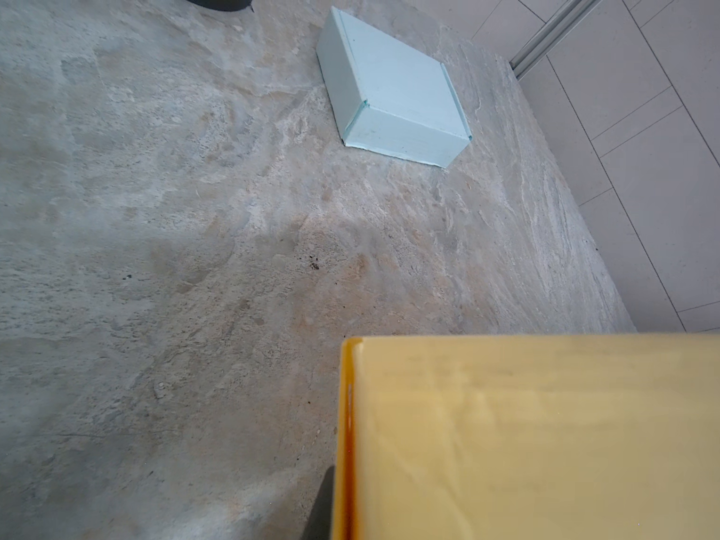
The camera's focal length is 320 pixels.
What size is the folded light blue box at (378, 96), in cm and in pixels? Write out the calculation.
Real size: about 17.4 cm
Edges: (319, 65), (468, 143)
Size in the image = sqrt((468 - 319)^2 + (143 - 65)^2) = 168 px
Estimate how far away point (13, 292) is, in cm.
14.5
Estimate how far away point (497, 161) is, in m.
0.474
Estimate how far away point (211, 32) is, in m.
0.258
